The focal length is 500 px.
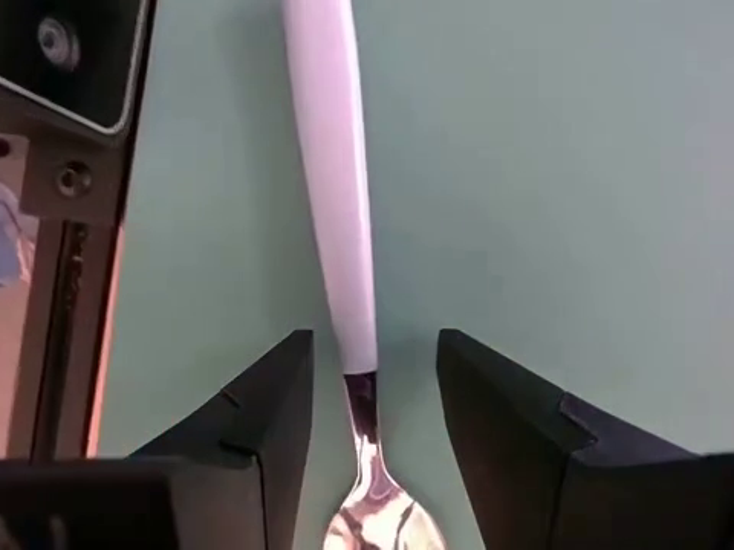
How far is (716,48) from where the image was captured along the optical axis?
0.380 ft

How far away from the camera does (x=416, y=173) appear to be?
11.6 cm

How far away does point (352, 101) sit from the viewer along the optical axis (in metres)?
0.106

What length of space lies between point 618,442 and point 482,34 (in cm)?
9.3

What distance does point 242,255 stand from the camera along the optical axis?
0.117 metres

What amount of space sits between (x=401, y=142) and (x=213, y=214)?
47mm

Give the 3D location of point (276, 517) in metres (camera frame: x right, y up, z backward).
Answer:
(-0.012, -0.033, -0.068)

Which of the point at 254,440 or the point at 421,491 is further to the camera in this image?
the point at 421,491

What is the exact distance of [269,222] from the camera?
117 mm

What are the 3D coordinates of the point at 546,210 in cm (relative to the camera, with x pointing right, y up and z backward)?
(4.1, 1.5, -11.6)

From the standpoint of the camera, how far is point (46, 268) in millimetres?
116

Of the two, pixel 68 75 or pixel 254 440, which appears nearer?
pixel 254 440

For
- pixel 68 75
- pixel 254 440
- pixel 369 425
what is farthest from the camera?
pixel 369 425

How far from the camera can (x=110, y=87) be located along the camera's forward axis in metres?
0.102

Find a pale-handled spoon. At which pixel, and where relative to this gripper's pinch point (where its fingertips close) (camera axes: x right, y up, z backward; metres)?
[340, 197], offset (-0.010, 0.035, 0.003)

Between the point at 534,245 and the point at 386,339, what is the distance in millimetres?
40

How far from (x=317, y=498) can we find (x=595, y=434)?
0.235 ft

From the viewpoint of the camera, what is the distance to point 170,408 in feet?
0.383
